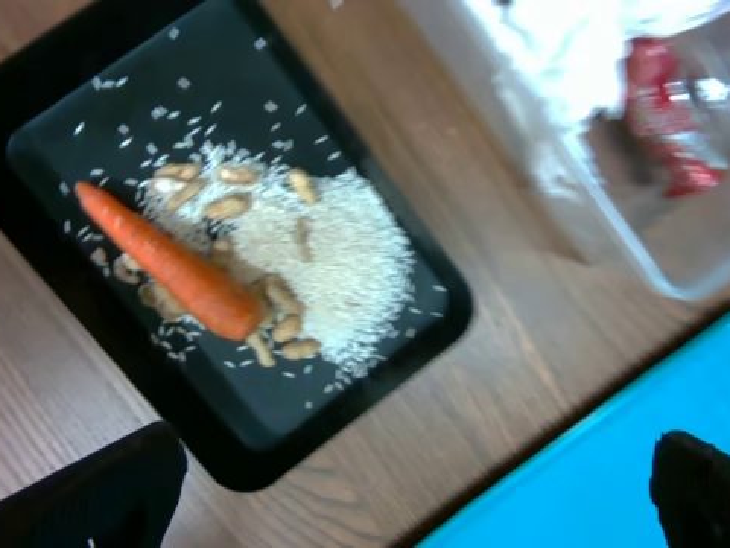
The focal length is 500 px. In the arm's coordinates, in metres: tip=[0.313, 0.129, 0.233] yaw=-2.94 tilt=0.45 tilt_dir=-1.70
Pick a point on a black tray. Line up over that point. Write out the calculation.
Black tray: pixel (241, 413)
Where the gripper would land: (364, 317)
Error right in the image ≈ -0.080 m
Error up in the image ≈ -0.063 m
Image right, in the arm's axes = (cos(yaw), sin(yaw)) = (cos(-2.94), sin(-2.94)) = (-0.980, -0.200)
Image up, in the arm's axes = (-sin(yaw), cos(yaw)) = (0.200, -0.980)
Move = error right × image right + error up × image up = -0.080 × (-0.980, -0.200) + (-0.063) × (0.200, -0.980) = (0.066, 0.078) m
Target = tip + move = (0.313, 0.129) + (0.066, 0.078) = (0.379, 0.207) m
Distance to move = √(0.066² + 0.078²) = 0.102 m
Lined up before the move (within 0.02 m)? 0.102 ≥ 0.02, so no
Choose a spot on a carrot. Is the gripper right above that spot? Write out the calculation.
Carrot: pixel (216, 302)
Where the gripper would land: (364, 317)
Error right in the image ≈ -0.086 m
Error up in the image ≈ 0.013 m
Image right, in the arm's axes = (cos(yaw), sin(yaw)) = (cos(-2.94), sin(-2.94)) = (-0.980, -0.200)
Image up, in the arm's axes = (-sin(yaw), cos(yaw)) = (0.200, -0.980)
Move = error right × image right + error up × image up = -0.086 × (-0.980, -0.200) + 0.013 × (0.200, -0.980) = (0.087, 0.004) m
Target = tip + move = (0.313, 0.129) + (0.087, 0.004) = (0.400, 0.133) m
Distance to move = √(0.087² + 0.004²) = 0.087 m
Lined up (within 0.02 m)? 0.087 ≥ 0.02, so no
